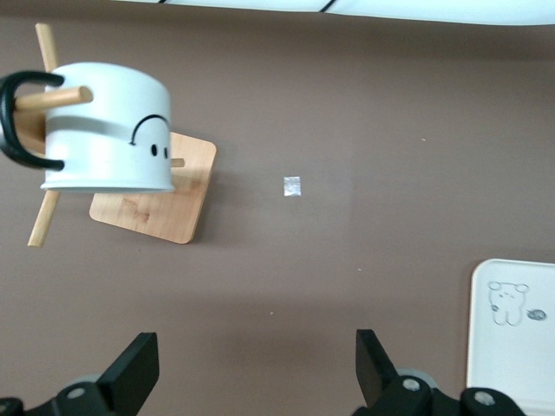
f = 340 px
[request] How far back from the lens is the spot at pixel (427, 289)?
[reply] Looks like 504 mm.
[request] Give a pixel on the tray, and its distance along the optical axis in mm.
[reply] (516, 347), 494 mm
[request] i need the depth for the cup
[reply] It's 231 mm away.
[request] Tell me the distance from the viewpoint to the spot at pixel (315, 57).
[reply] 530 mm.
